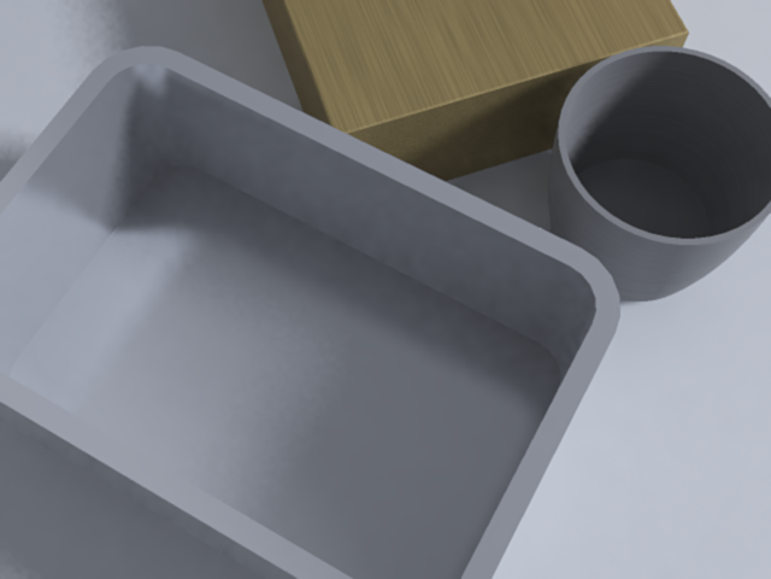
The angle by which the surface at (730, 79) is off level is 89 degrees.
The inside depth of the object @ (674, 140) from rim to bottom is 47 mm.
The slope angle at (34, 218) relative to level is 90 degrees.
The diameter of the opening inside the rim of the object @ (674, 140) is 57 mm.
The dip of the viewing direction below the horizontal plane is 66 degrees.
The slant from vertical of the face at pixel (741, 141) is 4 degrees.
